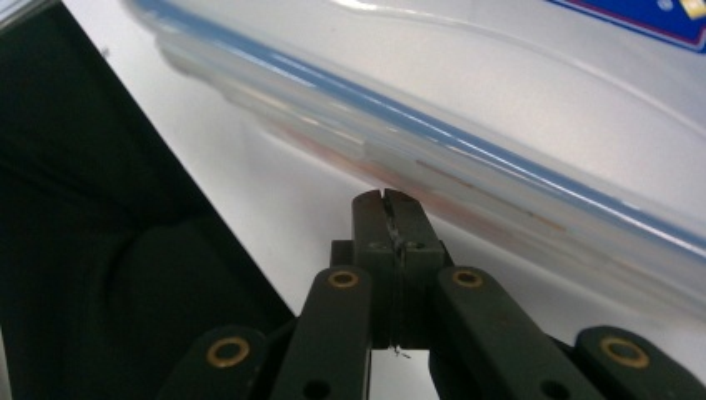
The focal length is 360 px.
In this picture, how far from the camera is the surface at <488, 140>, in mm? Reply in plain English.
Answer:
The surface at <488, 140> sits 120 millimetres from the camera.
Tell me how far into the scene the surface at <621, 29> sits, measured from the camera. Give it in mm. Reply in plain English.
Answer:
The estimated depth of the surface at <621, 29> from the camera is 150 millimetres.
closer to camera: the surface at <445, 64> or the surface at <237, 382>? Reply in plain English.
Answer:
Of the surface at <237, 382> and the surface at <445, 64>, the one nearer the lens is the surface at <237, 382>.
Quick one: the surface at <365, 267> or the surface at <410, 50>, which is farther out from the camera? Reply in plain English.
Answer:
Of the pair the surface at <410, 50> and the surface at <365, 267>, the one farther out is the surface at <410, 50>.
